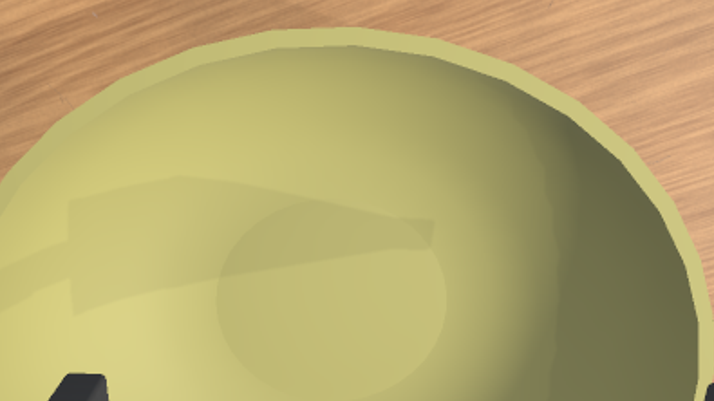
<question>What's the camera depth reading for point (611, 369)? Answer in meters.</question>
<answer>Around 0.167 m.</answer>
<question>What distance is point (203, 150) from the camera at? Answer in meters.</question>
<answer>Around 0.159 m.</answer>
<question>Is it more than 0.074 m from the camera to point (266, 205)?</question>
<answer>Yes.</answer>
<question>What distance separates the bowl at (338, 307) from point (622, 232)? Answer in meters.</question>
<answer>Around 0.076 m.</answer>
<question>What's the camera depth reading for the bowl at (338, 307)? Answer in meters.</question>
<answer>Around 0.186 m.</answer>
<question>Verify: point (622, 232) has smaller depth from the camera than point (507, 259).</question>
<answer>Yes.</answer>
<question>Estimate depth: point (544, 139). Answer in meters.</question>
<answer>Around 0.143 m.</answer>
